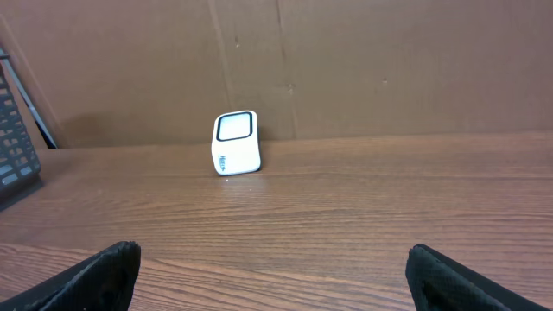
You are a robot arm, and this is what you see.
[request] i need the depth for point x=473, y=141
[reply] 51.2 cm, roughly.
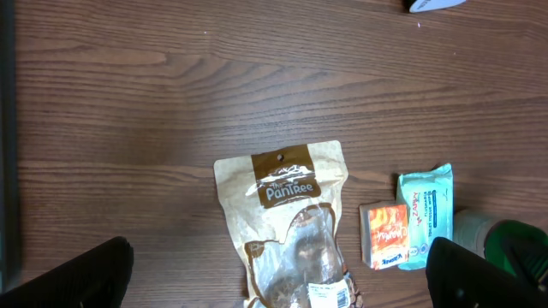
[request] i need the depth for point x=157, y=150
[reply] 30.4 cm, roughly.
